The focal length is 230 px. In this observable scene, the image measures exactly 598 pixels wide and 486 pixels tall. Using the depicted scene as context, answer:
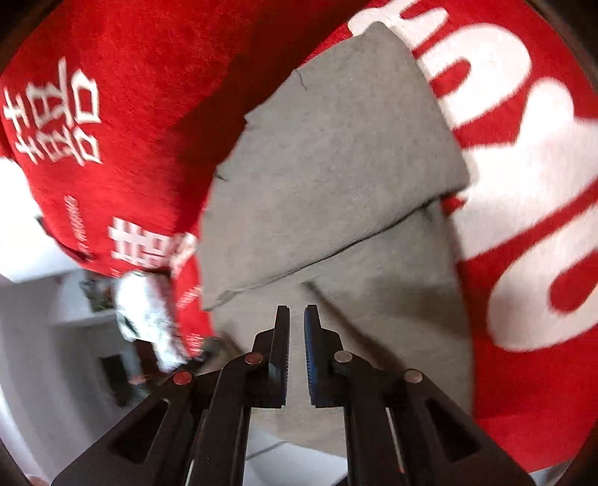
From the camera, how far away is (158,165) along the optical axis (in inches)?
12.29

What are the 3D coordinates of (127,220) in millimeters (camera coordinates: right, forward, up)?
(-399, 449, 77)

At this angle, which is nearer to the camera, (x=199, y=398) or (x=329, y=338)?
(x=199, y=398)

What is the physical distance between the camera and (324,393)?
0.208 ft

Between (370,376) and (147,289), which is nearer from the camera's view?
(370,376)

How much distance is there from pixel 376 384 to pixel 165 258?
0.78 meters

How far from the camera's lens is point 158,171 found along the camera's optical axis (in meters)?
0.33

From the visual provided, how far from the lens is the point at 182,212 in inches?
17.95

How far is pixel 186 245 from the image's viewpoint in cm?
61.3

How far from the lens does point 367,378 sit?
62 mm

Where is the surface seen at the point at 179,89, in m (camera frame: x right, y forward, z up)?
(-0.134, 0.198, 0.192)

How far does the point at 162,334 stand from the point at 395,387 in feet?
3.07

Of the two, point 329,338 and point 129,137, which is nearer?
point 329,338

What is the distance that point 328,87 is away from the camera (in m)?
0.14

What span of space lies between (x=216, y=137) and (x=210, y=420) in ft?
1.05

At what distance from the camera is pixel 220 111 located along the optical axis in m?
0.24

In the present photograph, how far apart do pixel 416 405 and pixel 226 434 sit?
0.05m

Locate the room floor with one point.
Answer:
[45, 336]
